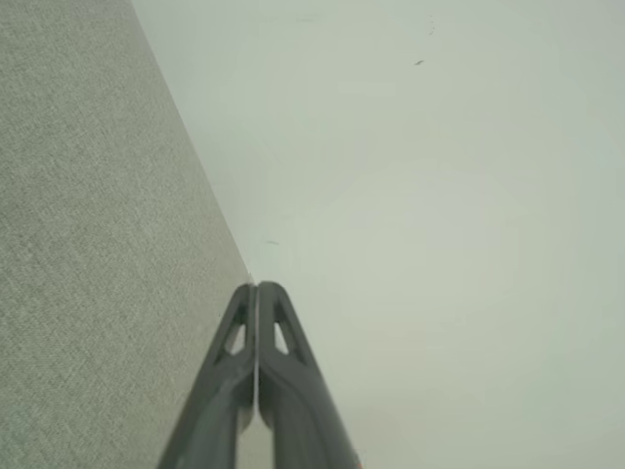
So is the spot at pixel column 21, row 447 further from the camera than 9 cm, would you say?
[1] Yes
[2] No
1

Quick check: how far is the spot at pixel column 537, row 18 from the spot at pixel column 21, row 447?
[1] 9.3 cm
[2] 55.3 cm
[3] 16.9 cm
[4] 30.6 cm
2

depth from camera for the spot at pixel column 473, row 299
[1] 59.1 cm
[2] 35.1 cm
[3] 99.2 cm
[4] 166.7 cm
1

